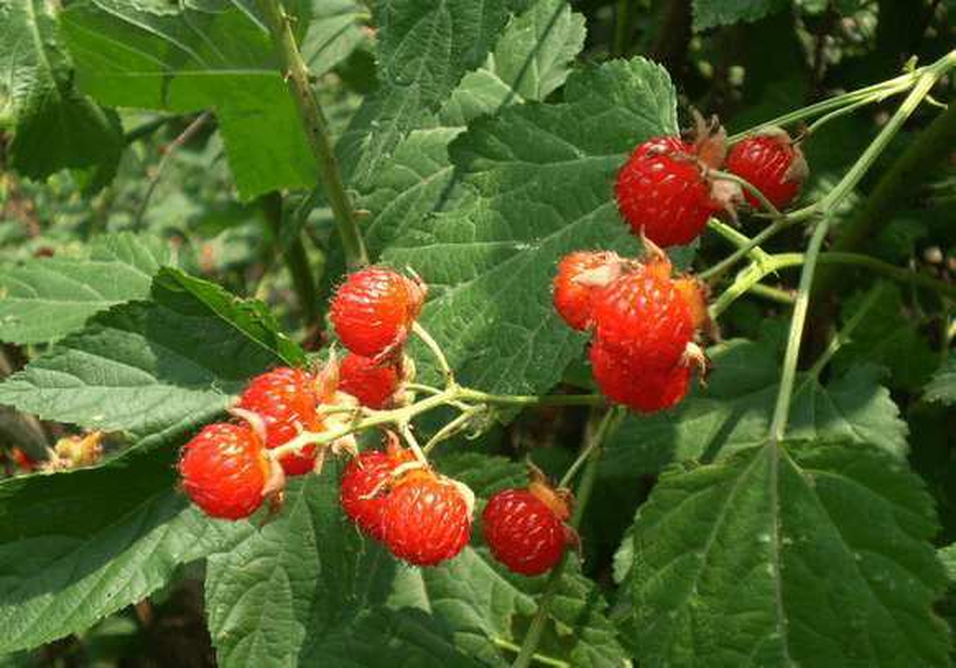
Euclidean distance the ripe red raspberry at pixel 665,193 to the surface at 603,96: 3.3 cm
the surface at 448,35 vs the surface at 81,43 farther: The surface at 81,43
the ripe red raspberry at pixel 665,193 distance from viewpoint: 17.2 cm
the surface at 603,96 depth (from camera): 19.9 cm
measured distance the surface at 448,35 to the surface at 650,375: 5.9 cm
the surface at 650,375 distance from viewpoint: 16.5 cm
